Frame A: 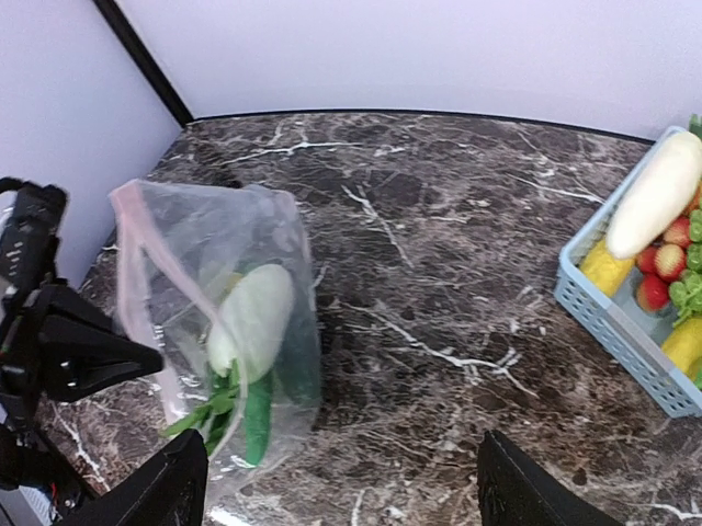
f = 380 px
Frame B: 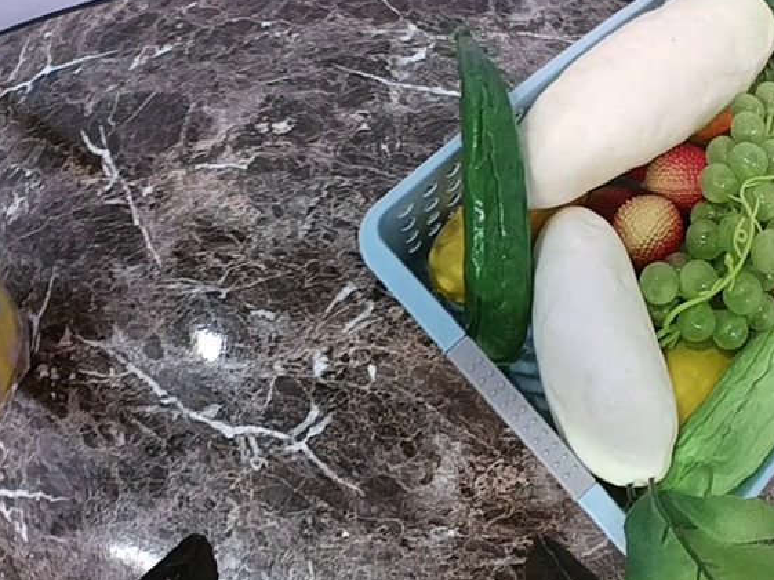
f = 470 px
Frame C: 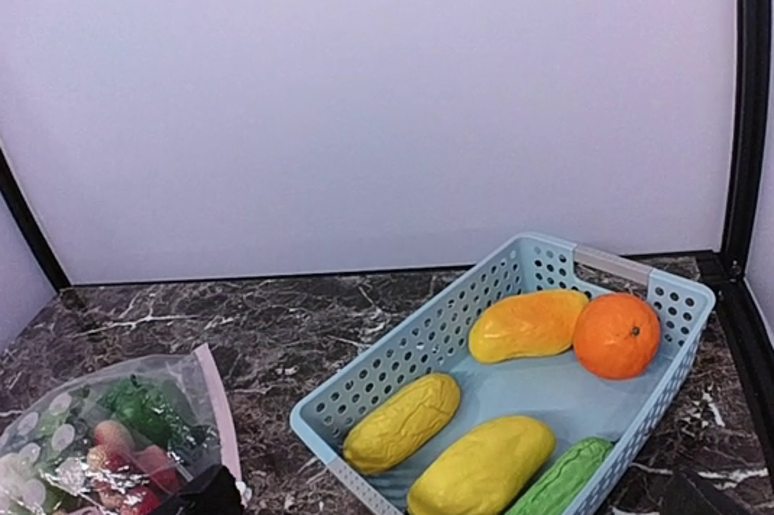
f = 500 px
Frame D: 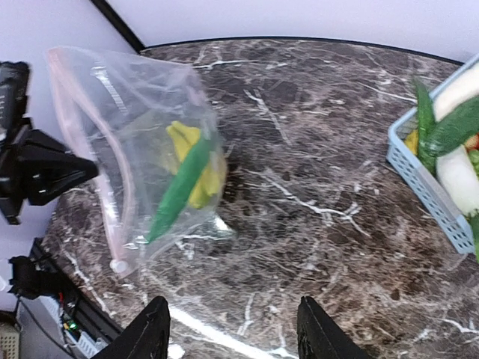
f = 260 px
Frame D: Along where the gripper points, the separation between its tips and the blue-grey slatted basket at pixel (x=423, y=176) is 17cm.
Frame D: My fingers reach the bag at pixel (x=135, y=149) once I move 8cm to the left, 2cm up and 13cm forward.
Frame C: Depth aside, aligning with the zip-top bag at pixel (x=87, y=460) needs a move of 28cm to the left and 18cm down.
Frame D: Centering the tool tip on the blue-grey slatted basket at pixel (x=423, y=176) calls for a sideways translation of 23cm to the right.
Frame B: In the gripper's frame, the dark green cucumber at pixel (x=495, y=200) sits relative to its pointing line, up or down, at 5cm up.
